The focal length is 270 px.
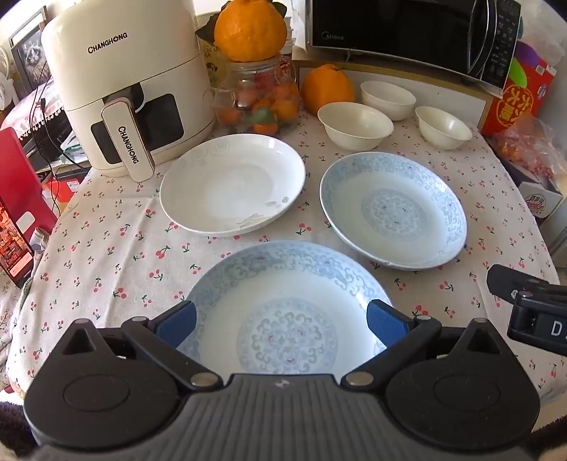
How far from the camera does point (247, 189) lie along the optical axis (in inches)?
12.32

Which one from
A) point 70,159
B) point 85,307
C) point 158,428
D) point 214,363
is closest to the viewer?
point 158,428

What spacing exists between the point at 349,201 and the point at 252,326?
177mm

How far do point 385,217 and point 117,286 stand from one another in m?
0.308

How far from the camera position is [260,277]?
0.781 feet

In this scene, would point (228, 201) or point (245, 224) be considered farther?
point (228, 201)

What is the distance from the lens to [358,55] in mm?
451

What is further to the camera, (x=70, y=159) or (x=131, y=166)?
(x=70, y=159)

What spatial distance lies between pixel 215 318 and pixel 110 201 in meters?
0.253

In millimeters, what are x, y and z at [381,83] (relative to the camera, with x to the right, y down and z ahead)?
(205, -320, 439)

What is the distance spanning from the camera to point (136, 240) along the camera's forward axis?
279mm

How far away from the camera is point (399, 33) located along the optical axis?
331mm

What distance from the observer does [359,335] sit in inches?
7.92

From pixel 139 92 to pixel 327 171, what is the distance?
0.257 metres

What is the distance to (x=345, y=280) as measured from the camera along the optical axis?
22.5 cm

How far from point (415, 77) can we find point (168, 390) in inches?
24.57

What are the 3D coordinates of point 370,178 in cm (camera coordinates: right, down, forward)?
(11.5, -8.0, 31.8)

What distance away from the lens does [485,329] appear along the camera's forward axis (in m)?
0.070

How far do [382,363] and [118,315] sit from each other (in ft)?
0.831

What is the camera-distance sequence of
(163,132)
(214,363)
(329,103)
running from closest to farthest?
(214,363) → (163,132) → (329,103)

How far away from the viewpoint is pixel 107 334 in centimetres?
8.0

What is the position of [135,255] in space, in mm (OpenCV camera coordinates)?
(-165, 16, 267)

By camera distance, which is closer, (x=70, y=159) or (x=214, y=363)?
(x=214, y=363)
